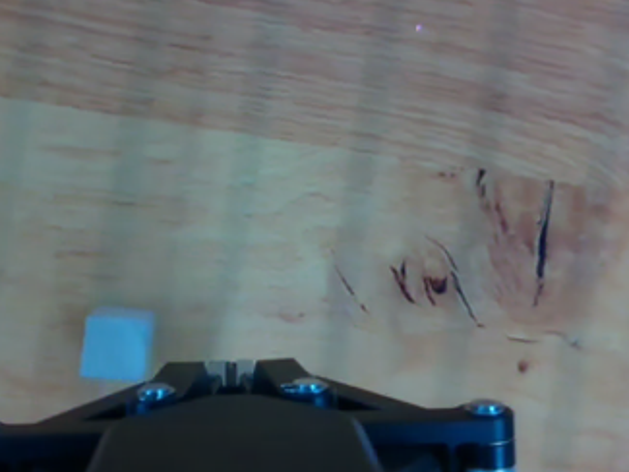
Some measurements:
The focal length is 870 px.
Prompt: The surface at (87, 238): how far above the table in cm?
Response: 0.0 cm

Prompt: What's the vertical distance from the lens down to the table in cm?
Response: 29.8 cm

